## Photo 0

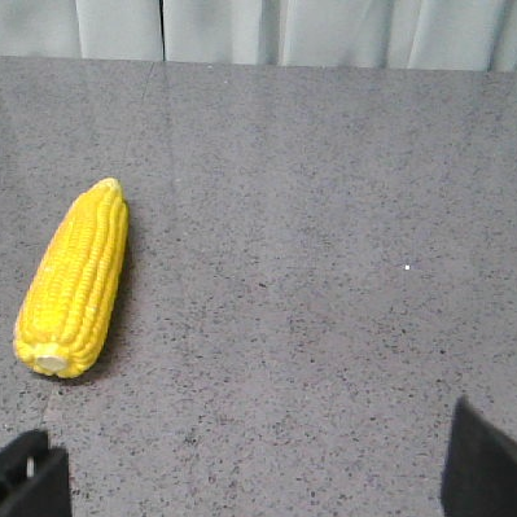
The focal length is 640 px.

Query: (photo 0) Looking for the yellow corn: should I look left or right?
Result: left
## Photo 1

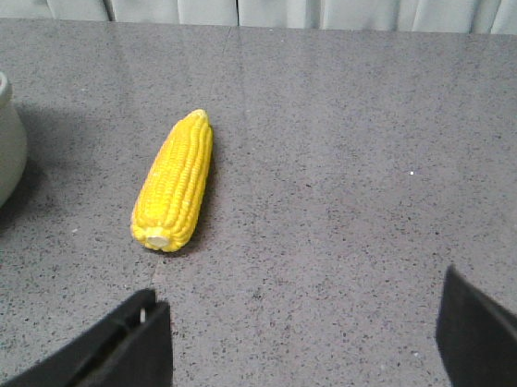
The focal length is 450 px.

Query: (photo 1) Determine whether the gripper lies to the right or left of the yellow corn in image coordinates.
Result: right
